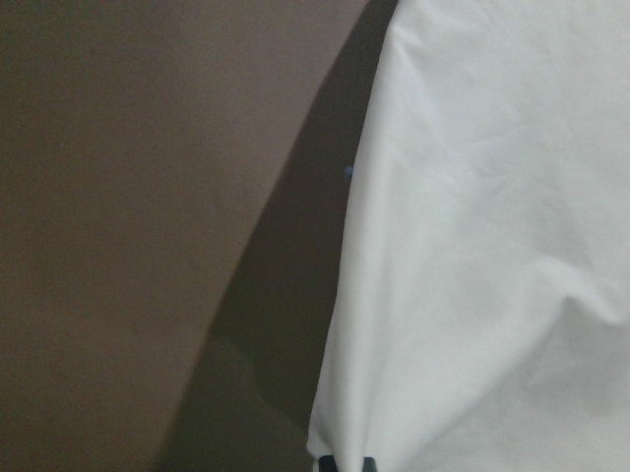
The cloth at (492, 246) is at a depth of 224 mm.
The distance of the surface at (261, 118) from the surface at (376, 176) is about 58 mm.
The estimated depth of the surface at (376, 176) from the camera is 204 mm.
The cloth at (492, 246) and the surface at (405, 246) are 48 mm apart.
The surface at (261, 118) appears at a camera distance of 205 mm.
